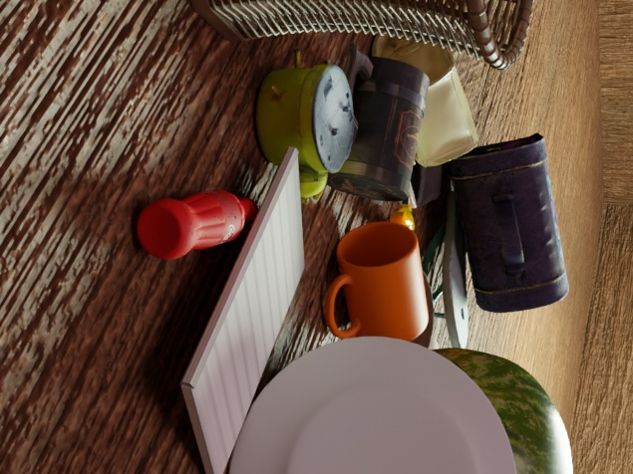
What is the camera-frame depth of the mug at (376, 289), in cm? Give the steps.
Edges: (376, 221), (376, 336)
Physical span across the view ≈ 11.0 cm
Apparent span = 336 - 221 = 115 px
Focal length ≈ 910 px
Depth = focal length * physical span / apparent span = 910 * 11.0 / 115 = 87.0 cm
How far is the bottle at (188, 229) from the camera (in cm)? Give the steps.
Edges: (136, 234), (253, 215)
Physical span across the view ≈ 7.8 cm
Apparent span = sqrt((253 - 136)^2 + (234 - 215)^2) = 119 px
Depth = focal length * physical span / apparent span = 910 * 7.8 / 119 = 59.6 cm
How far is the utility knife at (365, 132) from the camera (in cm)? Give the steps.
Edges: (354, 45), (356, 196)
Physical span across the view ≈ 14.4 cm
Apparent span = sqrt((356 - 354)^2 + (196 - 45)^2) = 151 px
Depth = focal length * physical span / apparent span = 910 * 14.4 / 151 = 86.8 cm
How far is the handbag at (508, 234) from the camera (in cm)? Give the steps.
Edges: (496, 143), (527, 310)
Physical span across the view ≈ 22.0 cm
Apparent span = sqrt((527 - 496)^2 + (310 - 143)^2) = 170 px
Depth = focal length * physical span / apparent span = 910 * 22.0 / 170 = 117.8 cm
